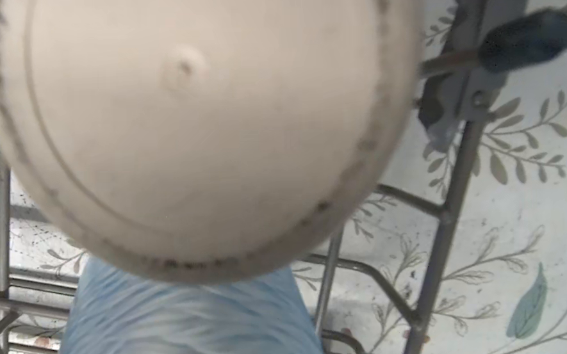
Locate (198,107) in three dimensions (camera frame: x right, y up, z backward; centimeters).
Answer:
(-1.0, 0.7, -5.0)

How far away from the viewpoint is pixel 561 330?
0.225 meters

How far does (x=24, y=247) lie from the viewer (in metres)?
0.190

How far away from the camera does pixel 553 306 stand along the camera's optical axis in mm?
224

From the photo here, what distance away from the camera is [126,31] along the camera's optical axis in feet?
0.157

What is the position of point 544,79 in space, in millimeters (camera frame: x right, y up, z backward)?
(104, 35, -211)

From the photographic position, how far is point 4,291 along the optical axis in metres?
0.190

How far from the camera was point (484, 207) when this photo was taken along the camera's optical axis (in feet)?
0.705

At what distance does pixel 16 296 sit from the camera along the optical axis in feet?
0.629

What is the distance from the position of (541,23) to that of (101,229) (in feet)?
0.241

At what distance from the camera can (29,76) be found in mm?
48

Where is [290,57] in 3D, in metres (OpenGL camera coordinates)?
(0.000, 0.012, -0.050)

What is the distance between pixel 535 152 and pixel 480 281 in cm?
5.7

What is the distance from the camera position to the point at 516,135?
0.698 feet

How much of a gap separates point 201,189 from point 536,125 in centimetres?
19.9

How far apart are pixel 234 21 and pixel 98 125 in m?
0.019

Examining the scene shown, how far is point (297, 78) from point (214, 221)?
18mm
